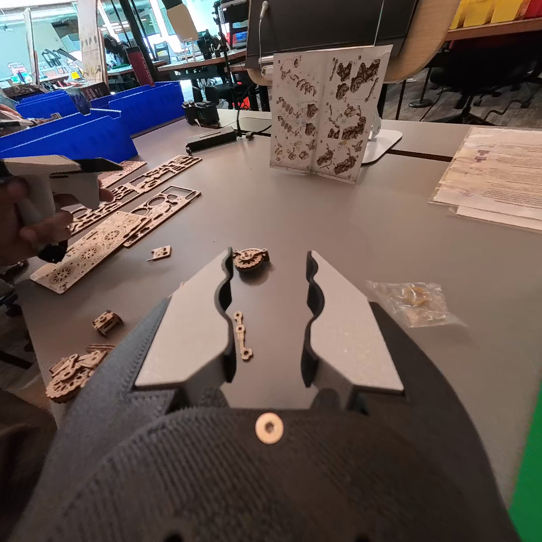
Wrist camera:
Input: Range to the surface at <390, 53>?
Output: The surface at <390, 53> appears at a camera distance of 282 mm.
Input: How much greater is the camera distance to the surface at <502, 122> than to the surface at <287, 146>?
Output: Measured from the camera, the surface at <502, 122> sits behind the surface at <287, 146> by 1665 mm.
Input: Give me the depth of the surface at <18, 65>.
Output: The surface at <18, 65> sits 4403 mm from the camera.
